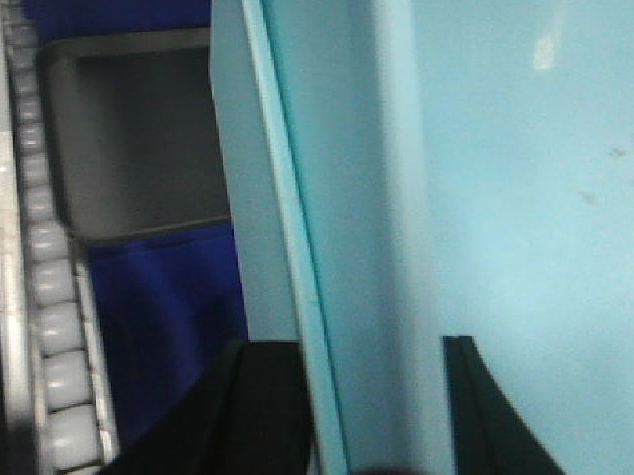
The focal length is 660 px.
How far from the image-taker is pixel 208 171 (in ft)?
1.778

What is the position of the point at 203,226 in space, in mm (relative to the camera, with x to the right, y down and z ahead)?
(-83, -8, 485)

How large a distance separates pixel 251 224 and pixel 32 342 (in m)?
0.307

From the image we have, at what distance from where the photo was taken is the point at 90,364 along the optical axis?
1.461ft

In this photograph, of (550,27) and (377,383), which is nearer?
(377,383)

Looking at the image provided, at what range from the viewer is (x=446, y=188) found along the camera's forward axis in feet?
0.637

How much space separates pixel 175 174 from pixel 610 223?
38.2 centimetres

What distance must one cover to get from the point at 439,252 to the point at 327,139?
0.320ft

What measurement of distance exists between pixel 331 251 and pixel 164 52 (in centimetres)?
51.8

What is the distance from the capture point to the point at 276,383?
9.9 cm

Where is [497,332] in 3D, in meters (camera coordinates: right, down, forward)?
(0.053, 0.028, 0.197)

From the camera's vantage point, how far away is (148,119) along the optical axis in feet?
1.790

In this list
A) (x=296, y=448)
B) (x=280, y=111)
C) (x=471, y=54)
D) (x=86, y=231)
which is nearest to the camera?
(x=296, y=448)

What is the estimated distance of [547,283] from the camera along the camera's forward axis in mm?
202

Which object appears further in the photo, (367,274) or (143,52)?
(143,52)

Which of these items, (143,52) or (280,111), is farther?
(143,52)

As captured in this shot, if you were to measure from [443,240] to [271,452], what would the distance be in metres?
0.123

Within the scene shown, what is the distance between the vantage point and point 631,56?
0.213m

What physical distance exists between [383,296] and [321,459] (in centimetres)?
2.9

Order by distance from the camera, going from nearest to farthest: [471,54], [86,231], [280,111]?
[280,111] < [471,54] < [86,231]

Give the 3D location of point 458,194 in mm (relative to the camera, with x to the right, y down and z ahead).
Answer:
(42, -13, 195)

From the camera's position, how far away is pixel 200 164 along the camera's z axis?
543 mm

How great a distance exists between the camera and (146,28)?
57.5cm
